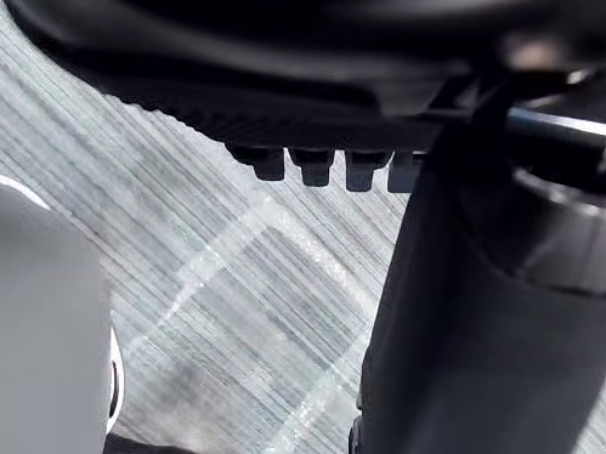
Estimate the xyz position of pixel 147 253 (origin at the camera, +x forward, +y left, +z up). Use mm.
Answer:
(516, 206, -35)

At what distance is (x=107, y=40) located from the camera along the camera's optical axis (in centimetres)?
4.6

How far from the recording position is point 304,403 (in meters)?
0.544

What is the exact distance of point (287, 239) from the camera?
56.5cm

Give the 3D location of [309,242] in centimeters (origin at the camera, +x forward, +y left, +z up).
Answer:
(57.4, -1.0, -2.4)

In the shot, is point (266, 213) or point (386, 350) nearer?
point (386, 350)

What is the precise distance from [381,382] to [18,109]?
600 mm

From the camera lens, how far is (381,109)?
4.9 centimetres

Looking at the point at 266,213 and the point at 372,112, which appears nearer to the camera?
the point at 372,112

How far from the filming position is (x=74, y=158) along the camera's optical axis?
0.509m

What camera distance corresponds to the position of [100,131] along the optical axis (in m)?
0.519

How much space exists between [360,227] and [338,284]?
10.2 centimetres

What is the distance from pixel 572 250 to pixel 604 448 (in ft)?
3.191

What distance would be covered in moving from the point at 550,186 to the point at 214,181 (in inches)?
21.12

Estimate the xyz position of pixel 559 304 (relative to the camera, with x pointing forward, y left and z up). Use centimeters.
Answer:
(3.8, -2.9, -0.9)

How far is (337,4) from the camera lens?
42 millimetres

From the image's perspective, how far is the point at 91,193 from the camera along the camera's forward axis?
1.667 ft

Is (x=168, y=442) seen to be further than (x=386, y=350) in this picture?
Yes

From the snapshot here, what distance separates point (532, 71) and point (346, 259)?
55.2 centimetres

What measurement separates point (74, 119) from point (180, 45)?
22.00 inches

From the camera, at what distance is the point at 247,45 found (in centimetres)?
4.6
